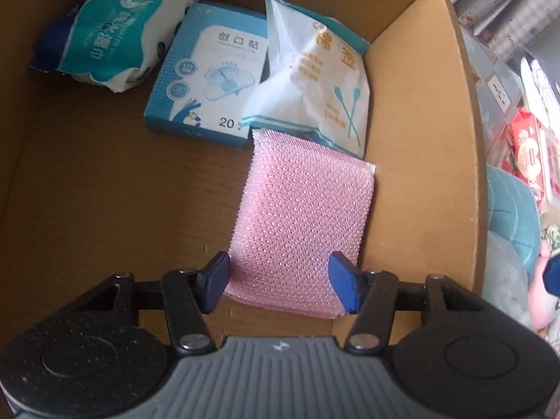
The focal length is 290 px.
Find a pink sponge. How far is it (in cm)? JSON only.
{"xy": [304, 225], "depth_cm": 16.5}
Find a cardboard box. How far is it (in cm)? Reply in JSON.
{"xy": [466, 144], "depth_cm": 12.5}
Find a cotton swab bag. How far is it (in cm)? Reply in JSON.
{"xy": [316, 82], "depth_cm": 17.5}
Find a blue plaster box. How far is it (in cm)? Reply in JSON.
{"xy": [208, 90], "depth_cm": 17.1}
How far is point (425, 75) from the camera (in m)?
0.165
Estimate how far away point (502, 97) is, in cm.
35.9
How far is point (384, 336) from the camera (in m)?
0.063
